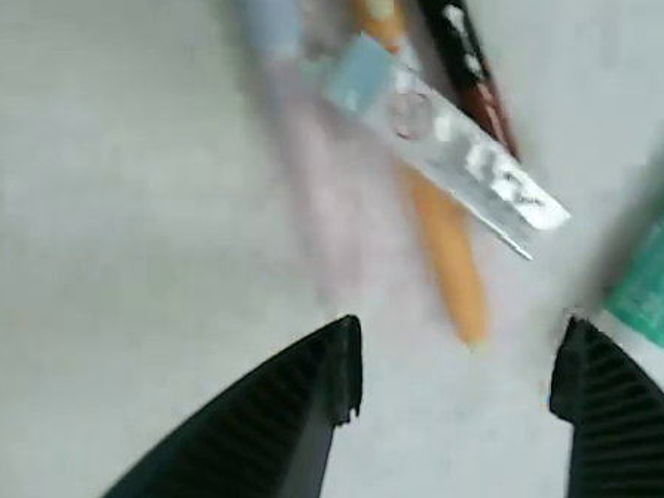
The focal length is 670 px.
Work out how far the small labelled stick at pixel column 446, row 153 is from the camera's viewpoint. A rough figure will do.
Approximately 15 centimeters.
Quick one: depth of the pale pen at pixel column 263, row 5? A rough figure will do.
The depth is 15 centimeters.
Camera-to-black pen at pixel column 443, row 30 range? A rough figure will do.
Roughly 15 centimeters.
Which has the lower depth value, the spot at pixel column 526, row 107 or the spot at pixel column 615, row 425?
Going with the spot at pixel column 615, row 425.
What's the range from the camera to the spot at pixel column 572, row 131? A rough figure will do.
The depth is 16 centimeters.
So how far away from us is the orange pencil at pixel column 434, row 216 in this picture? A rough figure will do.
Roughly 17 centimeters from the viewpoint.
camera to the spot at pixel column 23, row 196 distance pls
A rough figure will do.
Roughly 17 centimeters from the viewpoint.
